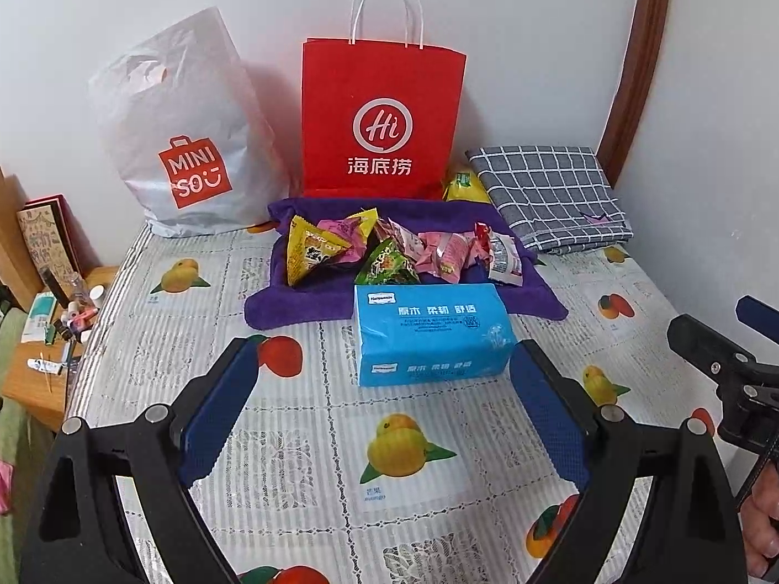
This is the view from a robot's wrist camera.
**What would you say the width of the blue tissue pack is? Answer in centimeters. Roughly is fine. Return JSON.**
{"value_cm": 10}

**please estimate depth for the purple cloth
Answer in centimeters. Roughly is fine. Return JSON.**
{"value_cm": 36}

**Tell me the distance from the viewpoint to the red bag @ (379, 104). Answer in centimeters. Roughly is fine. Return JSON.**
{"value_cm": 44}

